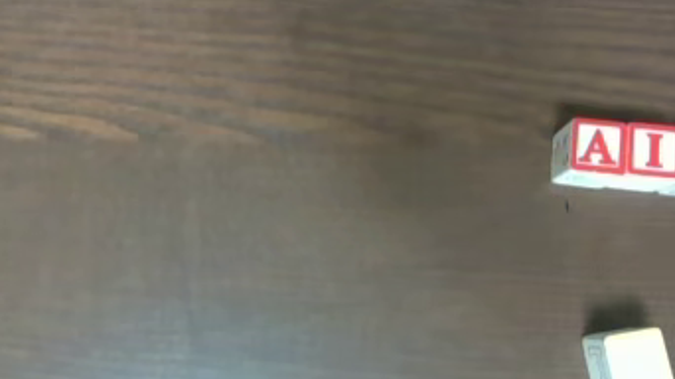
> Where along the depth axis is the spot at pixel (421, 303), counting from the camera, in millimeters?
372 millimeters
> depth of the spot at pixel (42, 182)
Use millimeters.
377 millimeters
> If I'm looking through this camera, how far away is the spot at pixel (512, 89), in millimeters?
402 millimeters
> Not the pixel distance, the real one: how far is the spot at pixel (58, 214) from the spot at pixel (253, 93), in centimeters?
14.0 centimeters
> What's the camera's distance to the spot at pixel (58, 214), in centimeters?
37.3 centimeters
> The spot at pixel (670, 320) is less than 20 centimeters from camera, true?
no
